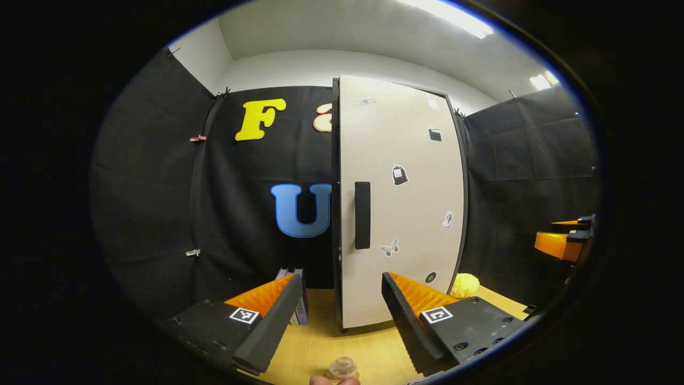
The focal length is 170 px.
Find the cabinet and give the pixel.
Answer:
[398,198]

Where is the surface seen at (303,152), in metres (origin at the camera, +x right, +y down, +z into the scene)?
(-0.198, -0.249, 0.863)

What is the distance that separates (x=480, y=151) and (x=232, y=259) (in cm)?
182.5

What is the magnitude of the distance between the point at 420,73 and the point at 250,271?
2.108 m

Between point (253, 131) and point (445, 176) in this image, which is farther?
point (253, 131)

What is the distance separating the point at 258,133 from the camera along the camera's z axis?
0.826 metres

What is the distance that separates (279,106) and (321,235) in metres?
0.882

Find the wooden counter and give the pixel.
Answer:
(321, 342)

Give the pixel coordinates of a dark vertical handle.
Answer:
[362, 215]

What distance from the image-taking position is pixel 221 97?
775 millimetres

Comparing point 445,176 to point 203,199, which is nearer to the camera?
point 445,176

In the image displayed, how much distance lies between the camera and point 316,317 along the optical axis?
1.797 feet

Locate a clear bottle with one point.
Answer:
(342, 368)

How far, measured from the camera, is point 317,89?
90.7cm

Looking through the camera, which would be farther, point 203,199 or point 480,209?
point 480,209

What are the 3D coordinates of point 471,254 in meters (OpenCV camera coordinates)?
(0.935, 0.488, 0.891)

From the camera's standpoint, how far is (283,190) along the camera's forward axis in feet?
2.701

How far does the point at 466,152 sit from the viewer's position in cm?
94.3

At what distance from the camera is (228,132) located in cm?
78.5

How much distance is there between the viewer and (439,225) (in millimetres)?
422

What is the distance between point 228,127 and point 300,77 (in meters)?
0.618
